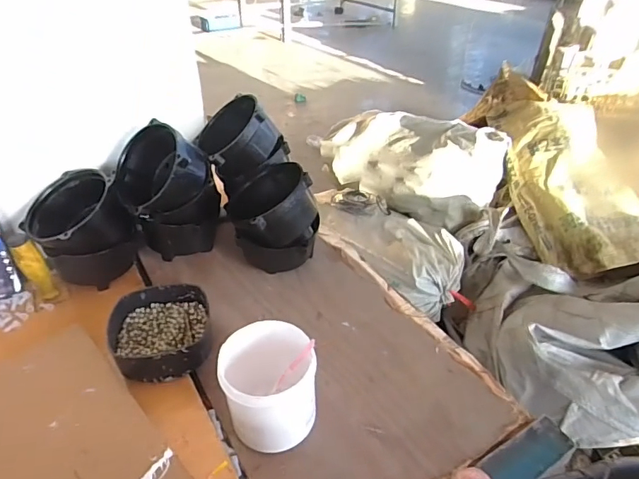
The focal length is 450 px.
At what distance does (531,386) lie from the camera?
1209 mm

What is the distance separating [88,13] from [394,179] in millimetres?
1213

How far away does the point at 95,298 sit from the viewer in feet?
2.162

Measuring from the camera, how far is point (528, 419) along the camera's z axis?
0.507 meters

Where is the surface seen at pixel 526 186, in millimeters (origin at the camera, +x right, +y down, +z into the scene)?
(711, -183, 1565)

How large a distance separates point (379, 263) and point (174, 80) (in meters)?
0.891

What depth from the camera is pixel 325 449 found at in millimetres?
483

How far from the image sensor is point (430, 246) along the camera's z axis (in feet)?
4.795

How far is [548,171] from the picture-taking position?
1.540 meters

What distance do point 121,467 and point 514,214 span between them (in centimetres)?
150.7

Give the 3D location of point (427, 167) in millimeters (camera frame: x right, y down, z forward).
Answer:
(385, -256, 1630)

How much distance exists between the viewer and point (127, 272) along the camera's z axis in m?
0.714

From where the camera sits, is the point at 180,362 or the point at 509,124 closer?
the point at 180,362

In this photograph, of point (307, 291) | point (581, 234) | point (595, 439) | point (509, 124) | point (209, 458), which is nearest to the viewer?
point (209, 458)

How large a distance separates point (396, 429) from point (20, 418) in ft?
1.361

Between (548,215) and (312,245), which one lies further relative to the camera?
(548,215)

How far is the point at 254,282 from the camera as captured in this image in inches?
27.25

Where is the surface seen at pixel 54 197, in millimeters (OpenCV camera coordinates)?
(-388, -62, 663)

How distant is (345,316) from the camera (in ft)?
2.098

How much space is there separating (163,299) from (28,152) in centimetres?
32.0

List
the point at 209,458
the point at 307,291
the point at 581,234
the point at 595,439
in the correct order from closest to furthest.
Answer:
the point at 209,458
the point at 307,291
the point at 595,439
the point at 581,234

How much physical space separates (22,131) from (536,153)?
1513 mm

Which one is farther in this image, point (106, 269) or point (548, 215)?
point (548, 215)
